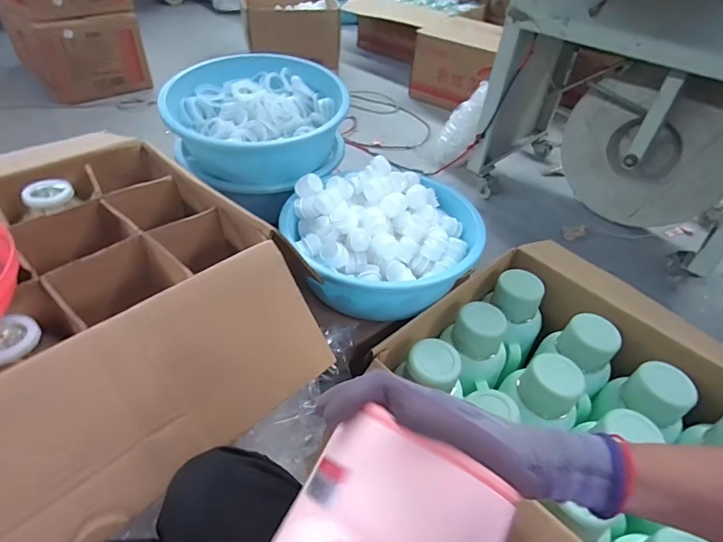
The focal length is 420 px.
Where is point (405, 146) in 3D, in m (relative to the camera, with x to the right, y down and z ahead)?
(0.187, -0.526, 1.792)

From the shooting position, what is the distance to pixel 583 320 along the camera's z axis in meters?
0.74

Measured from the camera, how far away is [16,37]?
1.73 m

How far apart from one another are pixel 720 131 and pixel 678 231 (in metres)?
0.52

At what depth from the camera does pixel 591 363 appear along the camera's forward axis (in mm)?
737

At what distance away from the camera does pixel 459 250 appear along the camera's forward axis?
0.76 metres

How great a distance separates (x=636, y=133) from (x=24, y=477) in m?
1.46

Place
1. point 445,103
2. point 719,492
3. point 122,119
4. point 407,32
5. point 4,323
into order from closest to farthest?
point 719,492, point 4,323, point 122,119, point 445,103, point 407,32

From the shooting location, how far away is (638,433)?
61.9 cm

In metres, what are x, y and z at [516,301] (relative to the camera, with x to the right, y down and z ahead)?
(0.287, 0.057, 0.787)

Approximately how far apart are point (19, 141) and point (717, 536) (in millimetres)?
2032

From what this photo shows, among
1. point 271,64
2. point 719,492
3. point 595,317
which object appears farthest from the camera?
point 271,64

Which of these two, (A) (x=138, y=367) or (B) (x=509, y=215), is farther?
(B) (x=509, y=215)

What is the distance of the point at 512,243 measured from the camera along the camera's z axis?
152.7 centimetres

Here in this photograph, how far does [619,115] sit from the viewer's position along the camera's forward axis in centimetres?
121.1

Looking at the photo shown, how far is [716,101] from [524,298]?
0.77 m

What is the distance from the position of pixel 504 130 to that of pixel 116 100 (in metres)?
1.64

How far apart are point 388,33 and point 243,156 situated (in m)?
1.83

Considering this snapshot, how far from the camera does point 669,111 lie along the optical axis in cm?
110.1

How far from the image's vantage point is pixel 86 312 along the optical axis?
0.55 m

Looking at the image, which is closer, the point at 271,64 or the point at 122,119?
the point at 271,64

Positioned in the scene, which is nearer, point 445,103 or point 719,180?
point 719,180

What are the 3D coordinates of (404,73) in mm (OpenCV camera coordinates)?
(233, -1059, 2279)
